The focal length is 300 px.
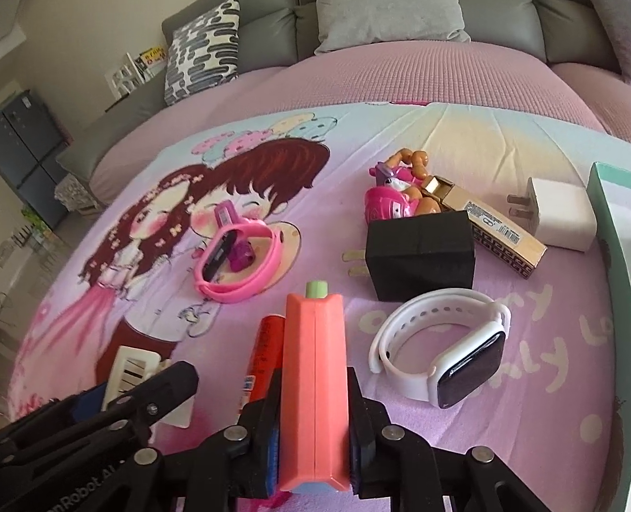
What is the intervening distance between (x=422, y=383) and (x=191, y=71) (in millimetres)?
1159

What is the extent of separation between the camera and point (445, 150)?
8.68 inches

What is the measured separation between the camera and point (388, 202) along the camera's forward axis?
0.504 ft

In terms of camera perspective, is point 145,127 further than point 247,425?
Yes

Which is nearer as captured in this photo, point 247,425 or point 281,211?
point 247,425

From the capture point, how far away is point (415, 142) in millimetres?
239

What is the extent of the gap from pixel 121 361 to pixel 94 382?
8.9cm

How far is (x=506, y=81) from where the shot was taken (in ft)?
1.067

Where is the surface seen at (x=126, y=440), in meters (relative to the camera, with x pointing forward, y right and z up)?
(0.064, -0.058, -0.054)

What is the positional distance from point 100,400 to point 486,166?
1.000 feet

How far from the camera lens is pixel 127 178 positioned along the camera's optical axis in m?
0.800

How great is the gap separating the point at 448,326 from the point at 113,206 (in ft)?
1.554

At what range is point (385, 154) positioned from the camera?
239 millimetres

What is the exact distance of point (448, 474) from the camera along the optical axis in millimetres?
58

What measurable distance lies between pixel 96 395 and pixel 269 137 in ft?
1.017

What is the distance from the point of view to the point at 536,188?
5.57 inches

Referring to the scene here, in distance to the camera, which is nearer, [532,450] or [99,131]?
[532,450]

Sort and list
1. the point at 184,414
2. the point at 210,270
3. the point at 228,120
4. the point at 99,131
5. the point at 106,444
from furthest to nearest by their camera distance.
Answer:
the point at 99,131
the point at 228,120
the point at 210,270
the point at 184,414
the point at 106,444

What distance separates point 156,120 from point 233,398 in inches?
43.42

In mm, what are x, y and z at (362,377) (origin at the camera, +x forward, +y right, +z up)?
(130, 23, -56)

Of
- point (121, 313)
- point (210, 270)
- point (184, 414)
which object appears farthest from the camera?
point (121, 313)

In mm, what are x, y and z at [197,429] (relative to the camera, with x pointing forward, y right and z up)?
(134, -66, -93)

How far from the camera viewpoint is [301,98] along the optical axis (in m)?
0.454
